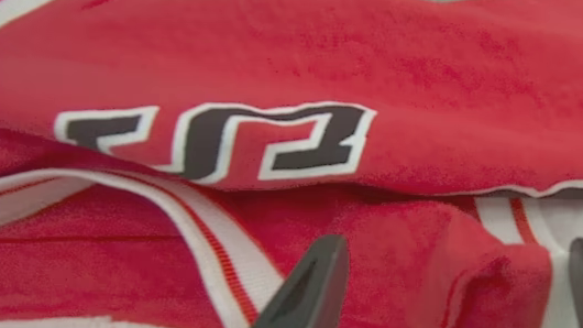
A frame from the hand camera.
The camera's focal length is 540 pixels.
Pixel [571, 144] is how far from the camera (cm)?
12.6
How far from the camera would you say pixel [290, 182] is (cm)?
12.5
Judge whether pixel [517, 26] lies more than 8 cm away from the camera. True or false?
True.
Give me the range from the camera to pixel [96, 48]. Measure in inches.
6.5
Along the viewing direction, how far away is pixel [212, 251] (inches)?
5.4
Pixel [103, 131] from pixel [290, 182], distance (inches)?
1.6
